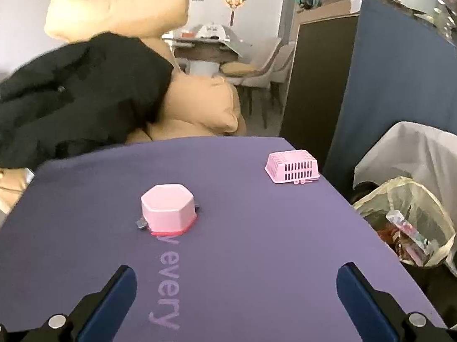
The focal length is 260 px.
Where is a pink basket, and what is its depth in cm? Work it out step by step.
Location: (294, 165)
Edges: (265, 170), (317, 165)
Size in the image = sqrt((317 - 265)^2 + (170 - 165)^2) = 52 px
Physical size ≈ 8.7 cm
Distance = focal length * physical size / size in the image = 260 * 8.7 / 52 = 43.5 cm
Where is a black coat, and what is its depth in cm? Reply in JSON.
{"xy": [79, 99], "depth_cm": 47.8}
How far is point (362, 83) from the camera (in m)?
0.475
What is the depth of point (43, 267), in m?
0.221
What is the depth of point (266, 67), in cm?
204.3
